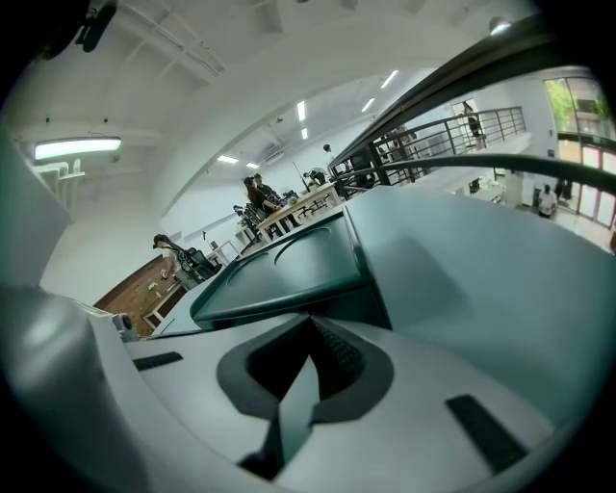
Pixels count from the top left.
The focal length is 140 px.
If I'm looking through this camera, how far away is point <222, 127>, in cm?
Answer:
174.8 centimetres
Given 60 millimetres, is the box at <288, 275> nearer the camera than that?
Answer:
no
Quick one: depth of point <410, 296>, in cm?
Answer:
12.1 centimetres
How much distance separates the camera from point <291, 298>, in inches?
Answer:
4.4 inches
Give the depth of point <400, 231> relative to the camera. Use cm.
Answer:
21.3 centimetres
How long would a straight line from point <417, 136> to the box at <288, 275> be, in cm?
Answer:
585.7 centimetres
